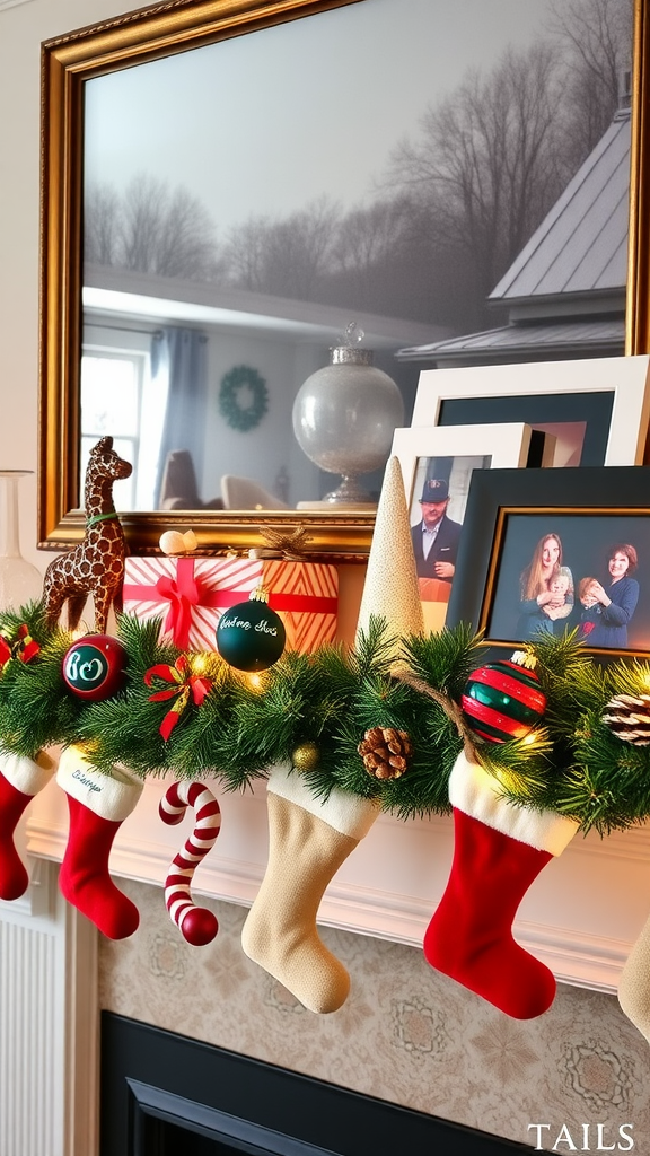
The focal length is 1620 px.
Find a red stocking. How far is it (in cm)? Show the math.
Pixel: (494, 895)
Edges: (475, 763), (497, 1006)
Apparent size = √((497 − 475)² + (1006 − 763)²) = 244 px
Physical size ≈ 28.3 cm
Distance from the camera = focal length × physical size / apparent size = 1620 × 28.3 / 244 = 187.9 cm
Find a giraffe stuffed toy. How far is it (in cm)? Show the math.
Pixel: (94, 548)
Edges: (73, 629), (112, 439)
Apparent size = √((112 − 73)² + (629 − 439)²) = 194 px
Physical size ≈ 29.3 cm
Distance from the camera = focal length × physical size / apparent size = 1620 × 29.3 / 194 = 244.7 cm
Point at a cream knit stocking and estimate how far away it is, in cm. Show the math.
Pixel: (302, 886)
Edges: (295, 996), (299, 778)
Apparent size = √((299 − 295)² + (996 − 778)²) = 218 px
Physical size ≈ 27.4 cm
Distance from the camera = focal length × physical size / apparent size = 1620 × 27.4 / 218 = 203.6 cm
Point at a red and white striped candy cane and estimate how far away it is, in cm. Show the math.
Pixel: (190, 858)
Edges: (190, 782), (193, 946)
Apparent size = √((193 − 190)² + (946 − 782)²) = 164 px
Physical size ≈ 21.8 cm
Distance from the camera = focal length × physical size / apparent size = 1620 × 21.8 / 164 = 215.3 cm
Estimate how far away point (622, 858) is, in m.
2.083
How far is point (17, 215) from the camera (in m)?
2.813
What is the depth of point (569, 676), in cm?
184.9
